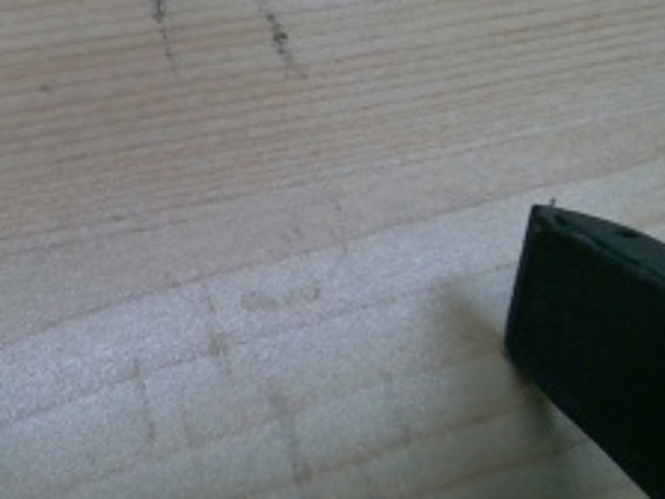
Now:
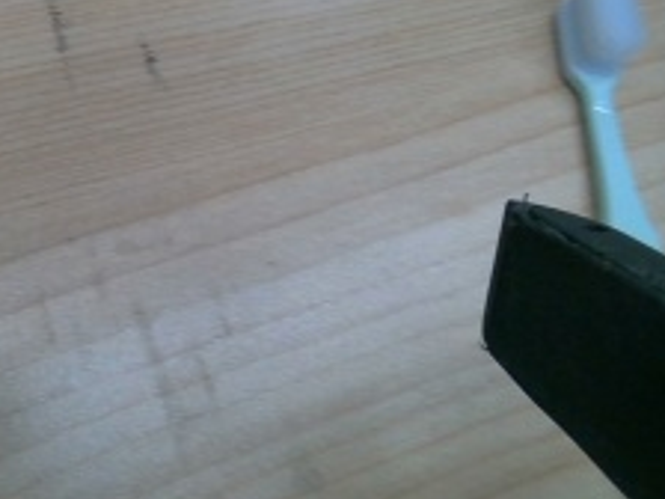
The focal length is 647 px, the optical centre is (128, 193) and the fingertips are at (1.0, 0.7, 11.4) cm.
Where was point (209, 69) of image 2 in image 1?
[359, 53]
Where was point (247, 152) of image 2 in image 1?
[420, 171]
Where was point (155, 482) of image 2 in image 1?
out of view
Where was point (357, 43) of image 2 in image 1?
[560, 25]
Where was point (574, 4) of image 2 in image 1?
out of view
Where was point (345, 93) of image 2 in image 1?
[550, 94]
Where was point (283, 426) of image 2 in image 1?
out of view
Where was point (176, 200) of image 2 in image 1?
[324, 234]
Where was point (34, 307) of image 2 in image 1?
[128, 383]
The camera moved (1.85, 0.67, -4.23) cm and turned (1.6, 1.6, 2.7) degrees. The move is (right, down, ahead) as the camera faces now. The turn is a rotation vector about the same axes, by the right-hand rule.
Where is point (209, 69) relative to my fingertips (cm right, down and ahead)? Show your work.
In image 1: (359, 53)
Lens distortion: small
Without the rotation = (359, 53) rotated by (-1.6, -1.6, -2.7) degrees = (331, 63)
Disparity in x = 331 - 209 = 122 px
Pixels from centre = 331 - 128 = 203 px
Depth = (focal length * move right - pixels from centre * move ahead) / disparity = (647 * 1.85 - 203 * (-4.23)) / 122 = (1196.95 - (-858.69)) / 122 = 2055.64 / 122 = 16.8 cm
Right of the camera = (x - centre x) * depth / focal length = (209 - 128) * 16.8 / 647 = 2.1 cm
Down from the camera = (y - centre y) * depth / focal length = (69 - 193) * 16.8 / 647 = -3.2 cm
From the fingertips = (right, down, depth) - fingertips = (2.1, -3.2, 16.8) - (1.0, 0.7, 11.4) = (1.1, -3.9, 5.4) cm
If I closed now, would that point be between the fingertips? no
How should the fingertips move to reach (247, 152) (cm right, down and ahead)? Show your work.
In image 1: (420, 171)
Lens distortion: small
Without the rotation = (420, 171) rotated by (-1.6, -1.6, -2.7) degrees = (397, 176)
Disparity in x = 397 - 247 = 150 px
Pixels from centre = 397 - 128 = 269 px
Depth = (focal length * move right - pixels from centre * move ahead) / disparity = (647 * 1.85 - 269 * (-4.23)) / 150 = (1196.95 - (-1137.87)) / 150 = 2334.82 / 150 = 15.6 cm
Right of the camera = (x - centre x) * depth / focal length = (247 - 128) * 15.6 / 647 = 2.9 cm
Down from the camera = (y - centre y) * depth / focal length = (152 - 193) * 15.6 / 647 = -1.0 cm
From the fingertips = (right, down, depth) - fingertips = (2.9, -1.0, 15.6) - (1.0, 0.7, 11.4) = (1.9, -1.7, 4.2) cm
If I closed now, would that point be between the fingertips? no
